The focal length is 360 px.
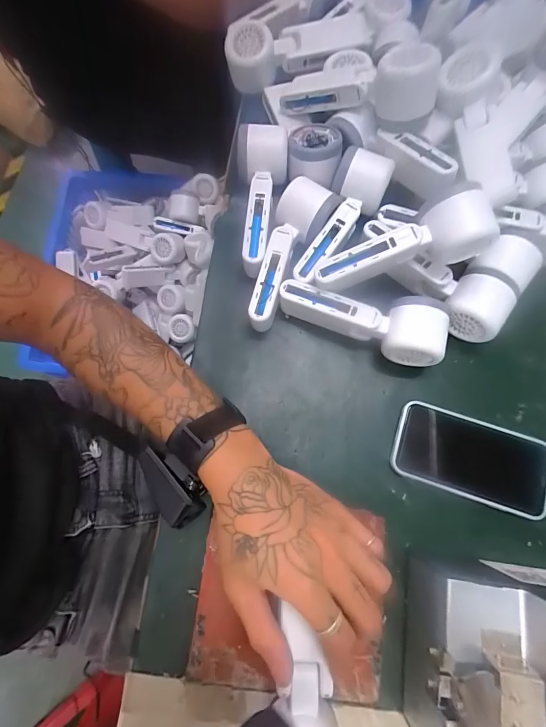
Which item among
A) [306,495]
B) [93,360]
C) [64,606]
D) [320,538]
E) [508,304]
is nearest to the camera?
[320,538]

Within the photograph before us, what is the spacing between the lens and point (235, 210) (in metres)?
0.419

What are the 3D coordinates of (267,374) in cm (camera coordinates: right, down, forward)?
(-0.6, 1.1, 37.1)

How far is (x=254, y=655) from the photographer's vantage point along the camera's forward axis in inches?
10.74

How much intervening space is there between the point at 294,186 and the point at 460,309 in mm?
205

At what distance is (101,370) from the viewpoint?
0.308 m

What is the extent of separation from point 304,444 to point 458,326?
19.6 cm

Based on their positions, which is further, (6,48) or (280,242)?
(6,48)

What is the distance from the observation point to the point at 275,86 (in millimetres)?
427

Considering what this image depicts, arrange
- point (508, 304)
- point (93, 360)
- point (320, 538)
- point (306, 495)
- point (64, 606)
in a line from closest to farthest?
point (320, 538)
point (306, 495)
point (93, 360)
point (508, 304)
point (64, 606)

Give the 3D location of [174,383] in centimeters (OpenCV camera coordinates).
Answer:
(-8.3, 1.7, 30.3)

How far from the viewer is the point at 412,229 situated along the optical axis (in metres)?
0.325

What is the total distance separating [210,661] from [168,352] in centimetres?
24.7

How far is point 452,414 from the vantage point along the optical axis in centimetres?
35.6

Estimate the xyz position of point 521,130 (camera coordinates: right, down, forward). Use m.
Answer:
(0.266, -0.250, 0.384)

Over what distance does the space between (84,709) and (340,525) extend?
2.779 feet

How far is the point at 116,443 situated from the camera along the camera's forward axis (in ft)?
1.502

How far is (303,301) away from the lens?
347mm

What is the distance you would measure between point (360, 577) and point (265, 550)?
67 mm

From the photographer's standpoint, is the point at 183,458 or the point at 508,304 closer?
the point at 183,458

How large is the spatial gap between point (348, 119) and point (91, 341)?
1.156ft

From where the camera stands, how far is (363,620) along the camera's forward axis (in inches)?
9.50
